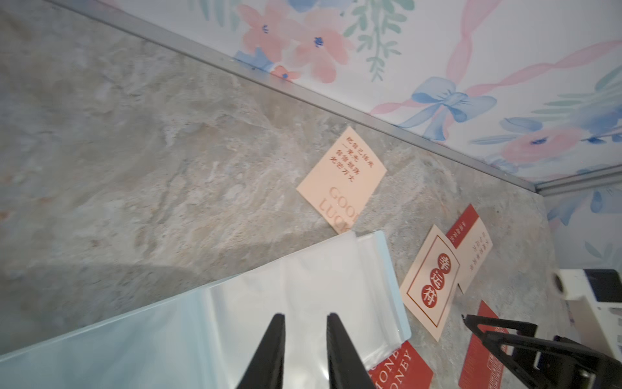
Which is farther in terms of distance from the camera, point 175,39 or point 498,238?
point 498,238

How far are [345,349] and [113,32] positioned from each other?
0.348 m

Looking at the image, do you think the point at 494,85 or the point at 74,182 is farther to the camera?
the point at 494,85

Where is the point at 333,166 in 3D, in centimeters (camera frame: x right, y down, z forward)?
(3.9, -4.4, 31.6)

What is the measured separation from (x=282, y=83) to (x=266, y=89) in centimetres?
4.0

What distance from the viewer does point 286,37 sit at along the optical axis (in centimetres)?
27.5

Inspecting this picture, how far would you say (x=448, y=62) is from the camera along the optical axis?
29.4 centimetres

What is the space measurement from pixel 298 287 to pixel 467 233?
35.4cm

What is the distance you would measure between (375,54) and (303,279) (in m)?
0.290

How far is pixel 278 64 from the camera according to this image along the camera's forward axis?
1.017ft

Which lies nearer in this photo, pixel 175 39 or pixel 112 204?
pixel 112 204

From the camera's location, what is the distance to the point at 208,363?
8.17 inches

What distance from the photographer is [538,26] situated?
0.248 meters

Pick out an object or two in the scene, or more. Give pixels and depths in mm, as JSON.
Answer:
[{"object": "metal strip", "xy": [303, 97], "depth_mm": 332}]

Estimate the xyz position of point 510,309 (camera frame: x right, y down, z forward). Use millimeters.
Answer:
(398, 202, 422)

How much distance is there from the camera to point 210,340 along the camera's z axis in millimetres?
212

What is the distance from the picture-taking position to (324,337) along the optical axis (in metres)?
0.260

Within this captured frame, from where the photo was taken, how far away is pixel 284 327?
0.090 meters
